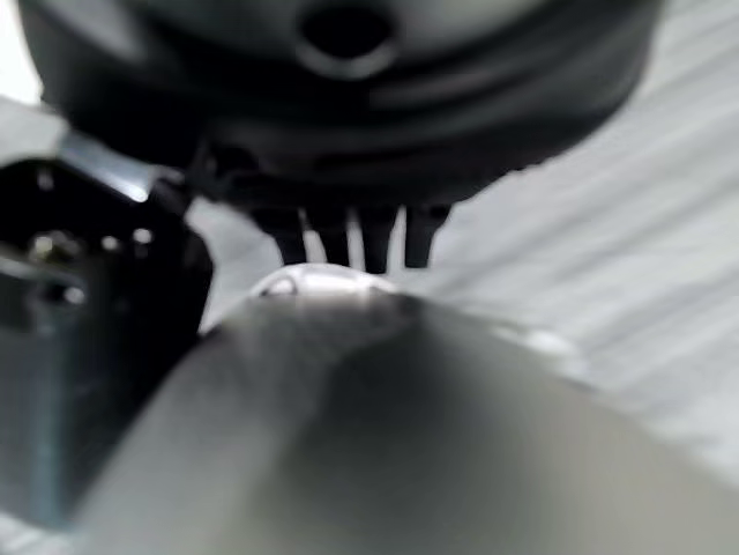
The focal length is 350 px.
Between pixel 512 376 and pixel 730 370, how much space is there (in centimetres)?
61.1

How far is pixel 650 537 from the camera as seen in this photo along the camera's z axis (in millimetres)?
95

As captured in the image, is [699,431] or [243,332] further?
[699,431]

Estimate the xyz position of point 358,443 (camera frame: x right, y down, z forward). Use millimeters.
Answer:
(-2, 39, 89)

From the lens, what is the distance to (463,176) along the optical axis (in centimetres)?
6.5

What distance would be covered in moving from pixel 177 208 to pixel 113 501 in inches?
2.40

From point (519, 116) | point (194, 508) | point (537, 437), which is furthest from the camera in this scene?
point (537, 437)

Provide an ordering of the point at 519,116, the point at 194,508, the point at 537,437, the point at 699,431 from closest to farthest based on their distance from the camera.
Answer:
the point at 519,116 → the point at 194,508 → the point at 537,437 → the point at 699,431

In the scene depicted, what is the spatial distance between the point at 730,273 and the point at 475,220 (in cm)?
37.7

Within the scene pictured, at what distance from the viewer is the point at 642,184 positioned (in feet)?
1.775

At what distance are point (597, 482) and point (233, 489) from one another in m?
0.100

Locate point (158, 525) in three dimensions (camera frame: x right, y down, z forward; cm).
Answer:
(-4.4, 5.0, 7.3)

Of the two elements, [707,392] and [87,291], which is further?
[707,392]

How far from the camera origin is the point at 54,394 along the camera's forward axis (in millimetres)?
56

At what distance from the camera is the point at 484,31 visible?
42mm

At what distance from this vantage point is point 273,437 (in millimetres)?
84

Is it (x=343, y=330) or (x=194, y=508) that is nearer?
(x=194, y=508)

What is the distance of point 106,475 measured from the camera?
6.7cm

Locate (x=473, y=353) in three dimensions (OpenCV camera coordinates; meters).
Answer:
(0.036, 0.022, 0.119)

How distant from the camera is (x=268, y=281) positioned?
4.34 inches

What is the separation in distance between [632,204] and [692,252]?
0.111 m

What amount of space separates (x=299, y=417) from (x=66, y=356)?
1.97 inches

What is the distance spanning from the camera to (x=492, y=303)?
56.1cm
